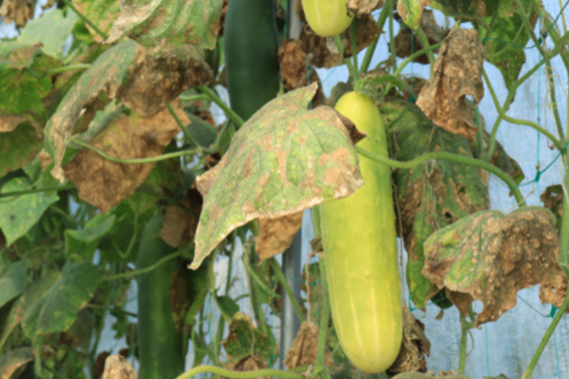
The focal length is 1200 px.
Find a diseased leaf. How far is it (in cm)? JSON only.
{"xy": [428, 188], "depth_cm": 113.0}
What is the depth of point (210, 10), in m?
1.06
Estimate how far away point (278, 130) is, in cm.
88.4
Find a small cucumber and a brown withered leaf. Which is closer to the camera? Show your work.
Small cucumber: at (365, 253), depth ≈ 104.8 cm
Brown withered leaf: at (277, 168), depth ≈ 86.0 cm
Depths: 86.0 < 104.8
Closer to the camera: brown withered leaf
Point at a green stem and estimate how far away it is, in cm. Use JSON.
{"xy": [449, 158], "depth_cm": 103.9}
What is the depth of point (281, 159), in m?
0.86
